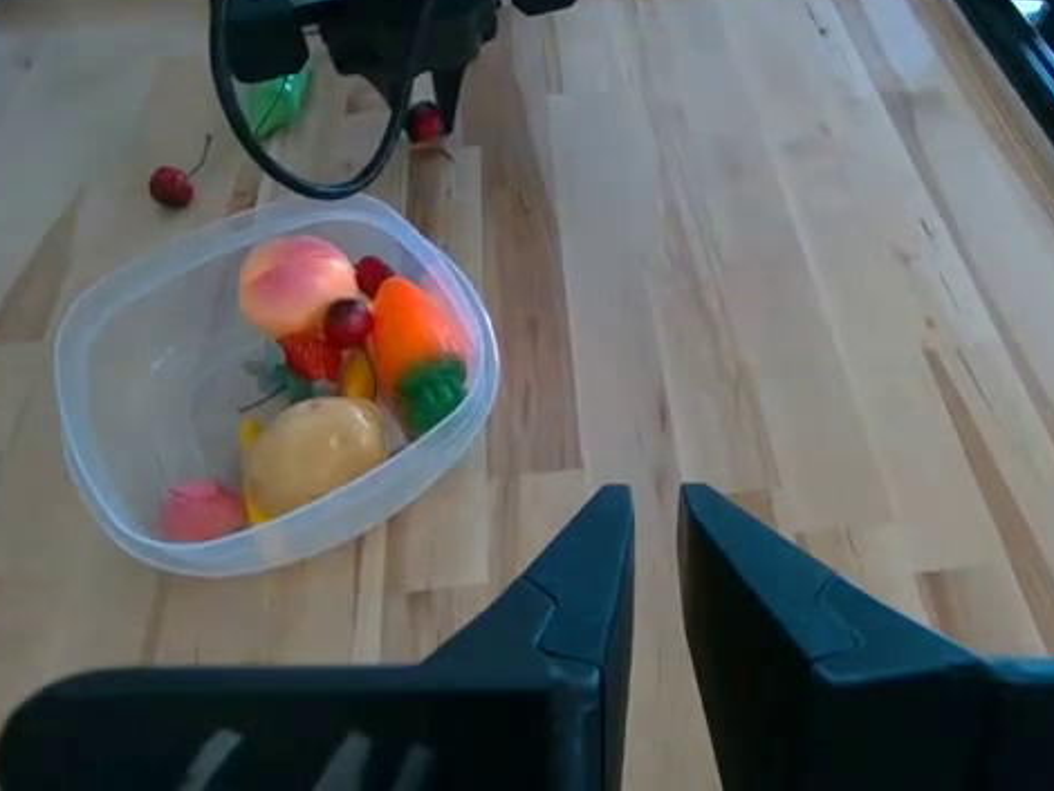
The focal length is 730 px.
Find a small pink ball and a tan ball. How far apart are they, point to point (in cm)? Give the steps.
Small pink ball: pixel (202, 512), depth ≈ 28.7 cm
Tan ball: pixel (319, 451), depth ≈ 28.5 cm
Offset in the image plane ≈ 5.4 cm
Depth offset = 28.7 - 28.5 = 0.2 cm
Straight-line distance = sqrt(offset in the image plane^2 + depth offset^2) = sqrt(5.4^2 + 0.2^2) = 5.4 cm
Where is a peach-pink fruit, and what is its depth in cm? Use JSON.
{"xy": [297, 276], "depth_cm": 33.4}
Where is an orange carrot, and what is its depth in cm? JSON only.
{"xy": [413, 332], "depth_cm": 32.9}
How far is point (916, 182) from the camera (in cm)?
44.4
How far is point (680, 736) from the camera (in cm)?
27.0
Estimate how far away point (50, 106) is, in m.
0.48
